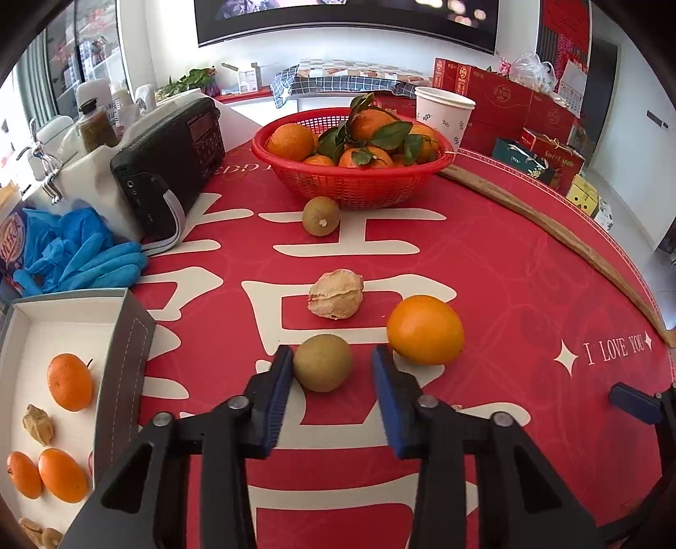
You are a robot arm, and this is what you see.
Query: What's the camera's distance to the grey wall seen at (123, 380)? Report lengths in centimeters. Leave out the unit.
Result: 9.5
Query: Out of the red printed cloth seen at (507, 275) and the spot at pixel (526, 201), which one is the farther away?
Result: spot at pixel (526, 201)
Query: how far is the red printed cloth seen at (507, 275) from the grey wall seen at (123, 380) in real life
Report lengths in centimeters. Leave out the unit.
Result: 25.1
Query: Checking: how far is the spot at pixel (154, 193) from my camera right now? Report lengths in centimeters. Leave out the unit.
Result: 14.5
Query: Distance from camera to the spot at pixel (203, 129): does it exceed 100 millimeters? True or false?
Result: True.
